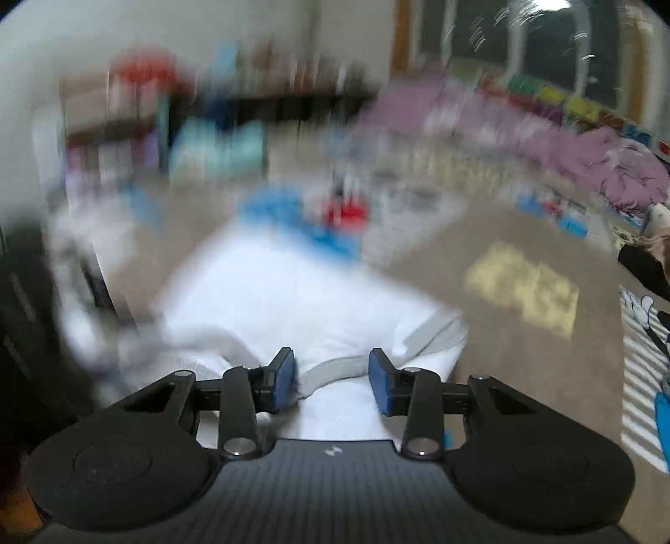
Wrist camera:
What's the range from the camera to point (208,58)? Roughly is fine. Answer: 138 cm.
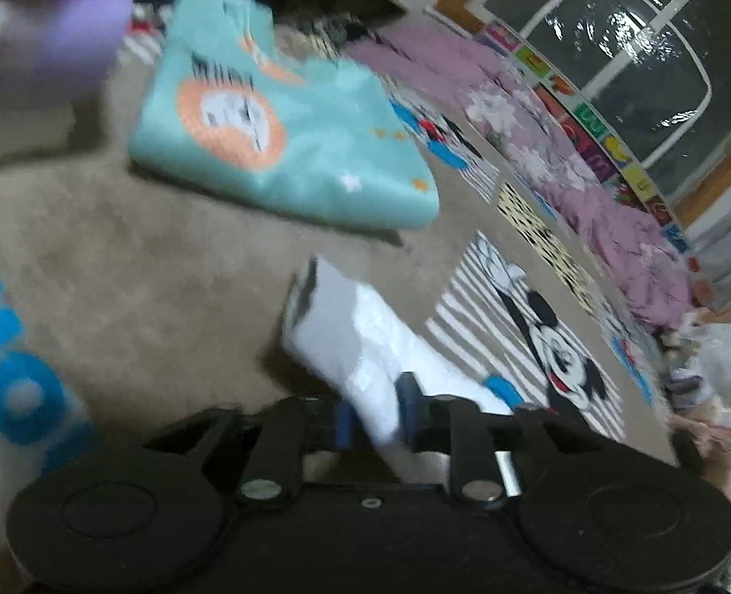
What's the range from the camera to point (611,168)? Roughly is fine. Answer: 130 cm.
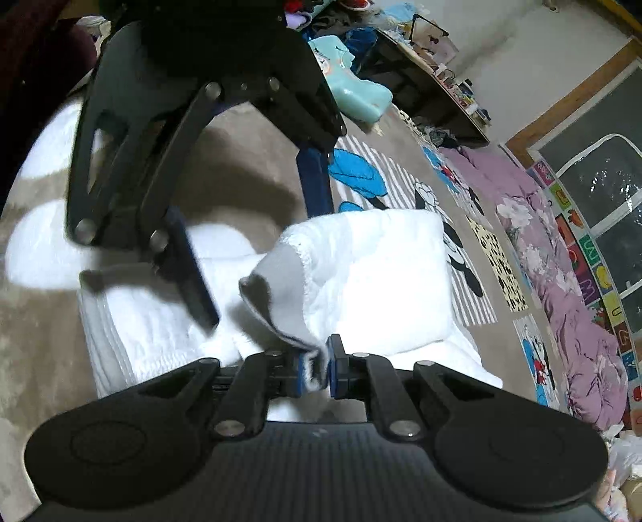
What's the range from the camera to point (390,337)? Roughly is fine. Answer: 16 cm.
